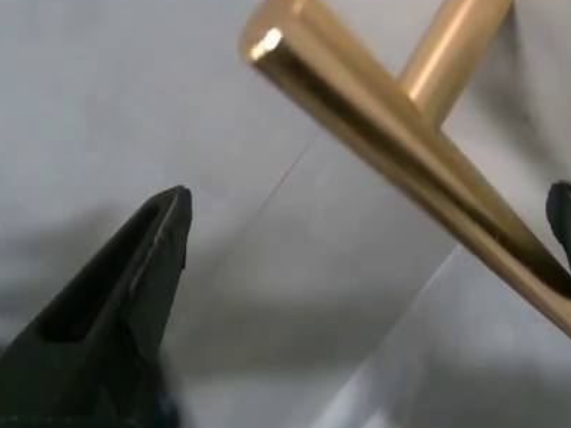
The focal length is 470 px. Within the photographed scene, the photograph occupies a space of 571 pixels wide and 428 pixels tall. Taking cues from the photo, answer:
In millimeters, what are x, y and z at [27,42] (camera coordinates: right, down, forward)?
(-235, -158, 460)

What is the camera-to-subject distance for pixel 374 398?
2.835 ft

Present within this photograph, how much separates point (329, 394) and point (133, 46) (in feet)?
2.269

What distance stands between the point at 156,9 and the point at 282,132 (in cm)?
19.0

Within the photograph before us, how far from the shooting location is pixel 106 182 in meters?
0.549

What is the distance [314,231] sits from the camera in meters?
0.671

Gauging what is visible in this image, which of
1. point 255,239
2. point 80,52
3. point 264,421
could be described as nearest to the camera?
point 80,52

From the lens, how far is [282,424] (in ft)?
2.953

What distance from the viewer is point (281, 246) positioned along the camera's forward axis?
0.669 metres

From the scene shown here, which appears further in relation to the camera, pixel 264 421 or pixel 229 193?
pixel 264 421

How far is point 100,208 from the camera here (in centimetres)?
56.1

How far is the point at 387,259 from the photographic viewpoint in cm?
74.4

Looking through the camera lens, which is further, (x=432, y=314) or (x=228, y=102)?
(x=432, y=314)

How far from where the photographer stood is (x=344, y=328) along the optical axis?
2.638 ft

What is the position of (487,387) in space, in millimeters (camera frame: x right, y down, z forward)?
(319, 274, 713)

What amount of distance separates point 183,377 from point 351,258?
1.044 ft

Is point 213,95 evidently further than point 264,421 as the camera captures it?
No

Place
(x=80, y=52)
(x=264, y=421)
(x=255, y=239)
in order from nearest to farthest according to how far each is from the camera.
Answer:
(x=80, y=52) → (x=255, y=239) → (x=264, y=421)

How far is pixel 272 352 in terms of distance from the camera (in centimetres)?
78.8

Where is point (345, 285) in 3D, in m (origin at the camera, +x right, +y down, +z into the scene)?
(0.097, 0.115, 0.745)

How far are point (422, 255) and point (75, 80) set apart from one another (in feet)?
1.818

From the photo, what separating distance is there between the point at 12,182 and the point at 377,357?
650 mm

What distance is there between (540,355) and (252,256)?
17.91 inches
